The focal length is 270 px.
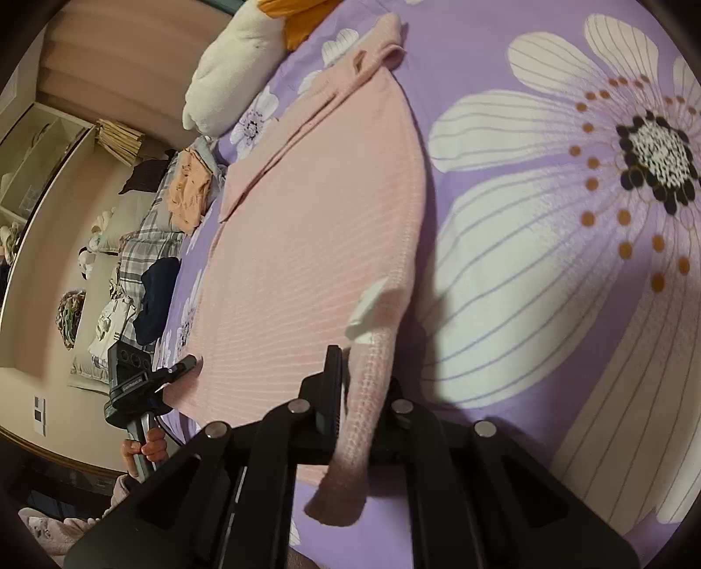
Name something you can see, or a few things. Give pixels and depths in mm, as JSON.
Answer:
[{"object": "dark garment", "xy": [156, 298], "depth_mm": 757}, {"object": "white label", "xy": [366, 311], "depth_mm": 101}, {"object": "plaid blanket", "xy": [145, 250], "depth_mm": 973}]

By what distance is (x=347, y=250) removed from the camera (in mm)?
150

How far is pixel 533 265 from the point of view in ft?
0.250

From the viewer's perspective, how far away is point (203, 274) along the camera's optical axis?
42.7cm

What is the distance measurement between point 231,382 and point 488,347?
20.7 centimetres

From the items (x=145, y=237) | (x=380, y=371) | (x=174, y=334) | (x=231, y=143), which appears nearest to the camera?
(x=380, y=371)

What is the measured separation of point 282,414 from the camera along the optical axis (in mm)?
78

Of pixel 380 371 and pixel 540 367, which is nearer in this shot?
pixel 540 367

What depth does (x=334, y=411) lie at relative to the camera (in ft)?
0.266

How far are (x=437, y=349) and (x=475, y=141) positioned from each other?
9.9cm

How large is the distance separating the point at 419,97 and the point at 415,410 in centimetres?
18.7

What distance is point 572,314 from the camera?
2.48 inches

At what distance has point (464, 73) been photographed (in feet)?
0.410

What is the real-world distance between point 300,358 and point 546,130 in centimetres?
17.4

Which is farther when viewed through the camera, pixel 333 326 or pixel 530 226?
pixel 333 326

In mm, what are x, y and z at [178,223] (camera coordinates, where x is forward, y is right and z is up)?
(764, -589, 219)

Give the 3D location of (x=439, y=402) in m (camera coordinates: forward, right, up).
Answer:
(0.088, 0.032, -0.042)

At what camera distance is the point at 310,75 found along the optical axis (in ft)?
1.367
